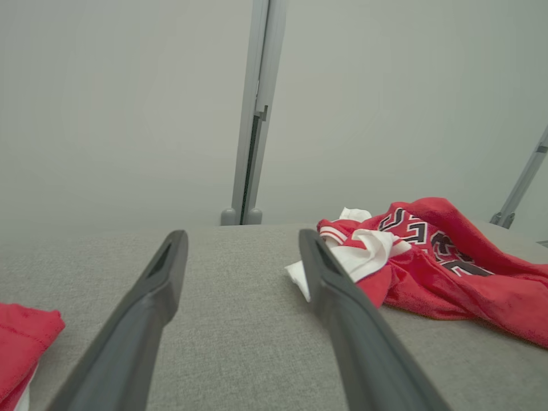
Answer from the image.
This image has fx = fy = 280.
I need the actual distance from the point at [286, 264] to the point at [70, 31], not the on-screen one. No need to be exact.
~536 mm

What depth would a depth sensor at the camera report for the point at [426, 185]? No need to be exact.
~905 mm

Which is at a greater distance from the camera, the point at [361, 33] or the point at [286, 264]?
the point at [361, 33]

Camera-wise, the point at [42, 268] or the point at [221, 391], which is closer?
the point at [221, 391]

What's the distance from my viewpoint to the point at [367, 124]? No need to be exact.
~740 mm

Find the distance between the point at [70, 31] and the camera. No need to be exact.
~451 mm

